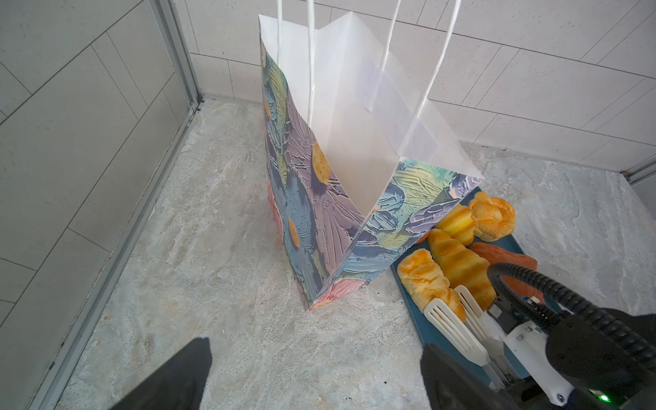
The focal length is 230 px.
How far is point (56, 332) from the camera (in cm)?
32.2
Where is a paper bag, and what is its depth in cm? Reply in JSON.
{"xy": [319, 213], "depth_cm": 18.2}
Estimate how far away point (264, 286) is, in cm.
36.2
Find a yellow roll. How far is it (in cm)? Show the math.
Location: (425, 284)
Edge pixels: (414, 302), (448, 280)
Apparent size = √((448 − 414)² + (302 − 280)²) = 40 px
True size ≈ 6.3 cm
Depth = focal length × true size / apparent size = 230 × 6.3 / 40 = 36.2 cm
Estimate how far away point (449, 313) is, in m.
0.327
